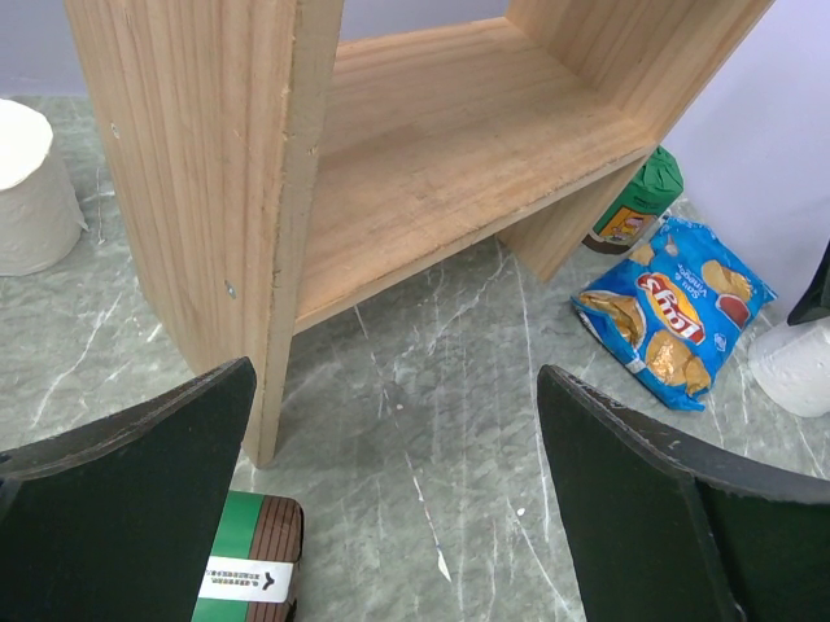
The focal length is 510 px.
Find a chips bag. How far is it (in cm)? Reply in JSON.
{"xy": [672, 307], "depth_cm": 61.4}
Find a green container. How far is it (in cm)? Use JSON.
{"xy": [655, 187], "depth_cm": 59.1}
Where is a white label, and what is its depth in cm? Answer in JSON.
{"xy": [231, 579], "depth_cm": 26.8}
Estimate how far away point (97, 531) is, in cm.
7.7
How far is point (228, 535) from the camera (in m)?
0.28
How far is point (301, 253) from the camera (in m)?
0.20
